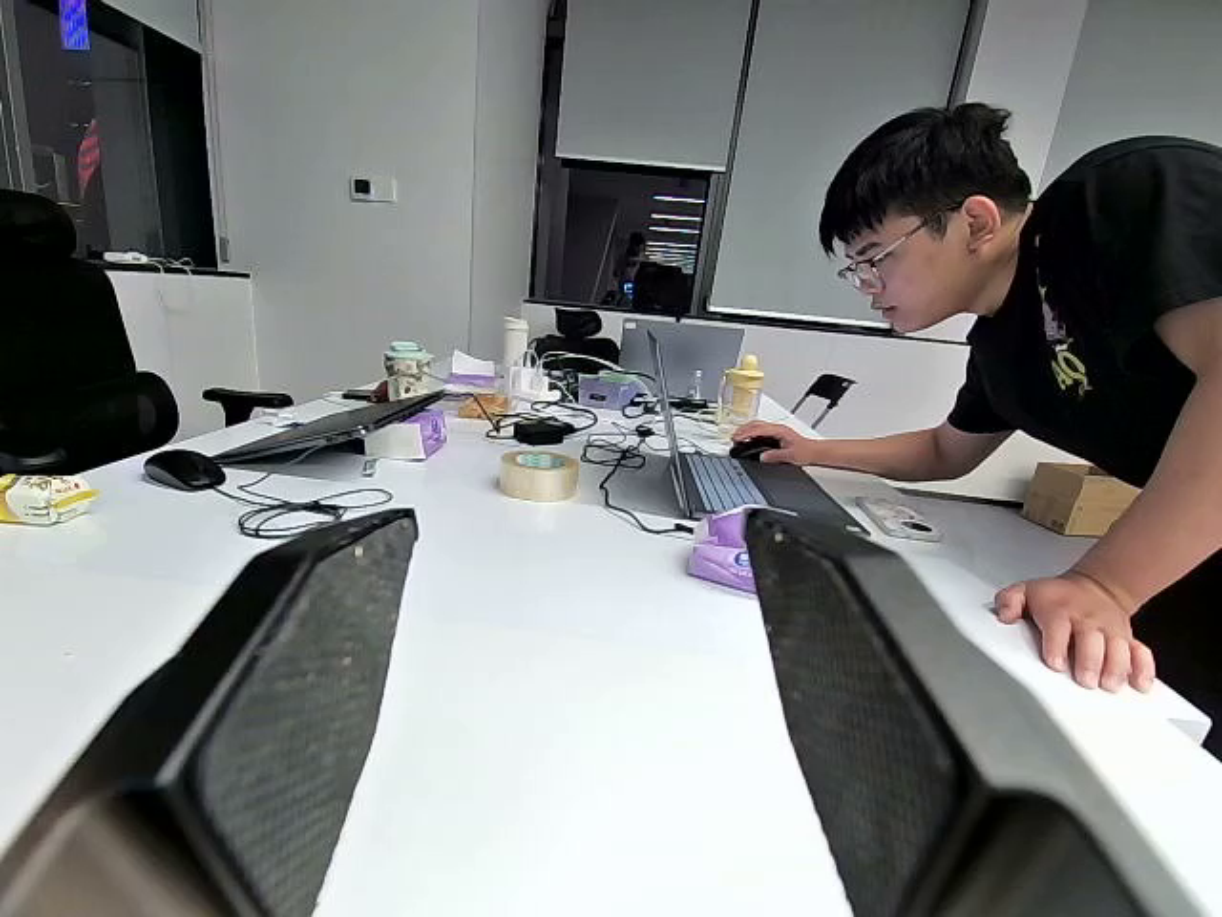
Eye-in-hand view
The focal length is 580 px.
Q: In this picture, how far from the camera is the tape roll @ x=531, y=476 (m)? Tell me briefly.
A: From the viewpoint of this photo, the tape roll @ x=531, y=476 is 0.767 meters away.
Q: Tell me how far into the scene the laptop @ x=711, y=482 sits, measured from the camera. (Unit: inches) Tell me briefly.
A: The depth of the laptop @ x=711, y=482 is 34.9 inches.
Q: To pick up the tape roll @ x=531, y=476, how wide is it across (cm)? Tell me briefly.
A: To grasp the tape roll @ x=531, y=476, the gripper must open about 10.3 centimeters.
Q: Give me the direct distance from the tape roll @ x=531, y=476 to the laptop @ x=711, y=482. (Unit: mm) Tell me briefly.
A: Measured point to point, the tape roll @ x=531, y=476 and the laptop @ x=711, y=482 are 289 millimeters apart.
